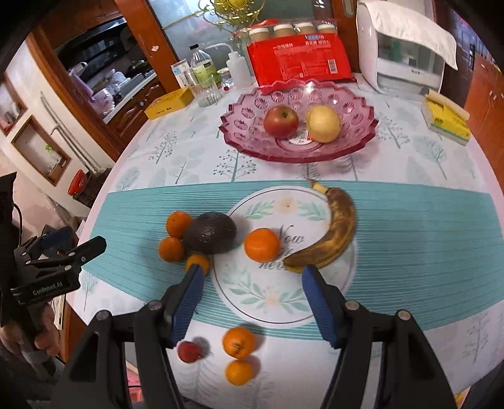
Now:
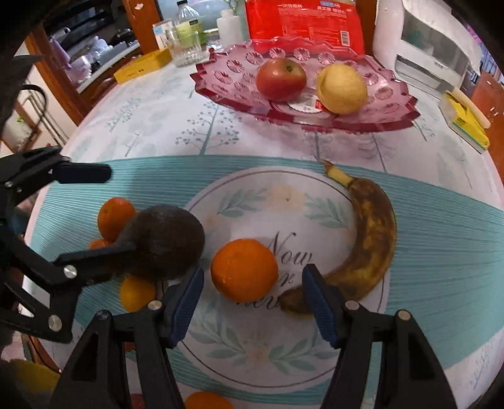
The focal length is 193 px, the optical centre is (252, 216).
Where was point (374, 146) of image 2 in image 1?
[350, 162]
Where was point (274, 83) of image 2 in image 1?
[276, 127]
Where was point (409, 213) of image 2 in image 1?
[375, 206]
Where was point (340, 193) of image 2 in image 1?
[320, 198]
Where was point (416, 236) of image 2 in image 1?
[380, 222]
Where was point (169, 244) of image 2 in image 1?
[221, 232]
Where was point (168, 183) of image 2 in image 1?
[212, 201]
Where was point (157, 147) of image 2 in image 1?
[200, 176]
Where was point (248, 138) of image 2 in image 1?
[262, 168]
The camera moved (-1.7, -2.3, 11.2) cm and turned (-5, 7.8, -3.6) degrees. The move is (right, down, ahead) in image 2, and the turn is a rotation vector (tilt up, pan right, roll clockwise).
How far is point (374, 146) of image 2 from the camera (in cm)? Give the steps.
Match in image 1: (350, 162)
Lens distortion: too large to triangulate
Depth by eye ≈ 19.0 cm
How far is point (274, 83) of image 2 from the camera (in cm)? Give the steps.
Match in image 1: (276, 127)
Lens distortion: too large to triangulate
Depth by eye ≈ 19.3 cm
